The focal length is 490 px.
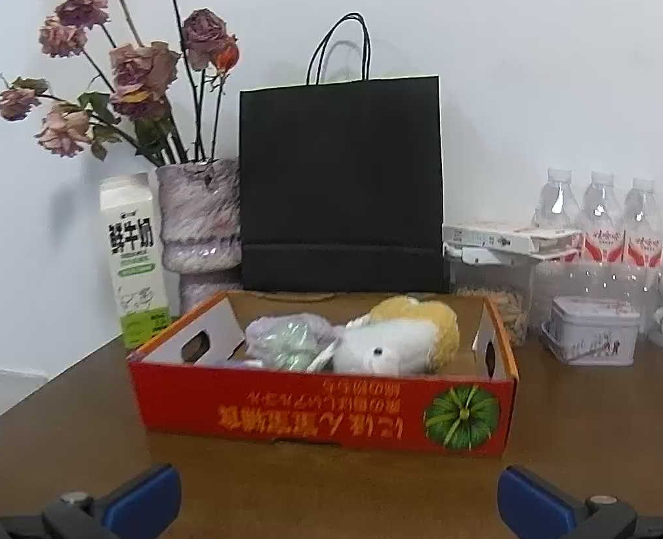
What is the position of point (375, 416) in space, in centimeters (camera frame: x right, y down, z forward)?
(3.4, 11.3, 36.4)

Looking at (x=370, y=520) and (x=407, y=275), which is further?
(x=407, y=275)

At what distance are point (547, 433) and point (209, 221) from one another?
47.0 centimetres

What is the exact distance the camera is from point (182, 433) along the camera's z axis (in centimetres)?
41.1

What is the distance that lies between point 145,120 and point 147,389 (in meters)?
0.386

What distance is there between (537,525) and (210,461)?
32.3 cm

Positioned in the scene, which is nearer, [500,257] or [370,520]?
[370,520]

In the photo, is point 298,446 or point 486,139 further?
point 486,139

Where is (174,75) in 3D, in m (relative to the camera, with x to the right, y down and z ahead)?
(-0.190, -0.243, 0.544)

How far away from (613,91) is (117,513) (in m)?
0.718

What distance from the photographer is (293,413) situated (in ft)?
1.241

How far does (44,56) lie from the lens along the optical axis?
30.05 inches

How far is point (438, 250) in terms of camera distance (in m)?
0.558

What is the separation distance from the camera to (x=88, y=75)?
0.753 metres

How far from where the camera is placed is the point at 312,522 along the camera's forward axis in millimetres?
293

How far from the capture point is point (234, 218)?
0.637 metres

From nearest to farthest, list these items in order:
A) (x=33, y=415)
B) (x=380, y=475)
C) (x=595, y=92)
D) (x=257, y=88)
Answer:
(x=380, y=475)
(x=33, y=415)
(x=595, y=92)
(x=257, y=88)

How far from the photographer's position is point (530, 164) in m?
0.623

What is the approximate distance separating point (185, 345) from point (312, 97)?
1.070 ft

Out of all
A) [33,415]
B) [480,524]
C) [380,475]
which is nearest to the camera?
[480,524]

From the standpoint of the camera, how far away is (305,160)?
1.927 ft

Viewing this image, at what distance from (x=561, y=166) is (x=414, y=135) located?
233 millimetres

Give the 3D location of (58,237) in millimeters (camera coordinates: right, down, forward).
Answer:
(-523, -81, 837)
